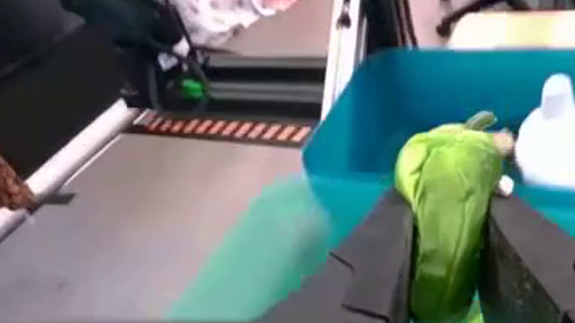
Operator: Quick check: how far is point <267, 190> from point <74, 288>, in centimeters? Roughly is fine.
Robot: 147 cm
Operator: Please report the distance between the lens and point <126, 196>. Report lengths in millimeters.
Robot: 1858 mm
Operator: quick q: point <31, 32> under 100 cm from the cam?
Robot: No
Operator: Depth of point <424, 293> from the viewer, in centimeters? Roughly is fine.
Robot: 9 cm
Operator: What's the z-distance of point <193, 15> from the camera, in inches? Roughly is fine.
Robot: 103 in
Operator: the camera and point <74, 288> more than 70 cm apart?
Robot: Yes
